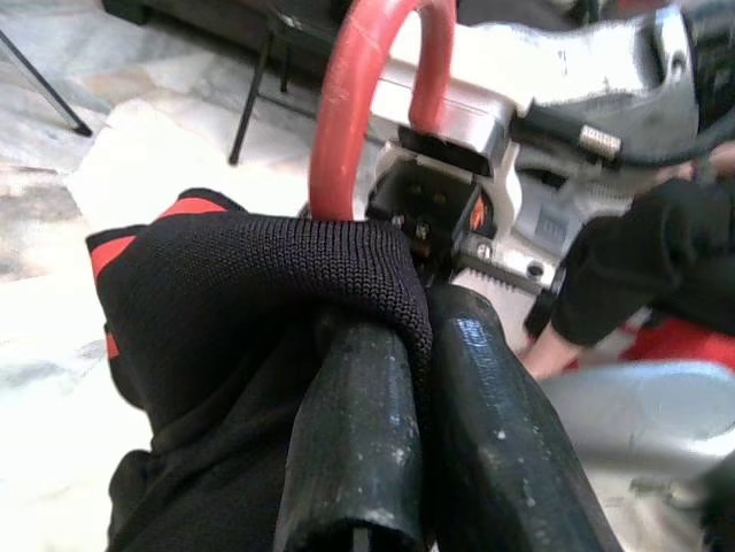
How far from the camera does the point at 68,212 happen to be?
957mm

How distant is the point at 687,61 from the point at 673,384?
0.604 ft

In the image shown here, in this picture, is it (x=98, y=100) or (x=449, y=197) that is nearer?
(x=449, y=197)

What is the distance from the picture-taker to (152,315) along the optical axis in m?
0.100

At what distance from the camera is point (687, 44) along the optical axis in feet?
0.672

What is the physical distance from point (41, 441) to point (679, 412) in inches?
33.99

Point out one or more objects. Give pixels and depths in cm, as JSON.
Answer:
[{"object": "hook", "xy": [357, 104], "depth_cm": 7.4}]

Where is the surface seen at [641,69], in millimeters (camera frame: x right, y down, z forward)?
(124, -97, 212)

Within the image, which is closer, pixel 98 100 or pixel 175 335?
pixel 175 335

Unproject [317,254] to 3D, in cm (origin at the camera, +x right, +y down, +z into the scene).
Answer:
(-0.9, -0.4, 7.7)

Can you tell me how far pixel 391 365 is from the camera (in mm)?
63

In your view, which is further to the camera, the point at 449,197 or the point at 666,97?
the point at 666,97

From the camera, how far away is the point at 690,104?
211 millimetres

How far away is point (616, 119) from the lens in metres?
0.212

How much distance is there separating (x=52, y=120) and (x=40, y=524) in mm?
880

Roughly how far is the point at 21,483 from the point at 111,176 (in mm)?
639

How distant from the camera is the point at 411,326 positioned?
6.8 centimetres

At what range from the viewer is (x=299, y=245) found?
0.080 m
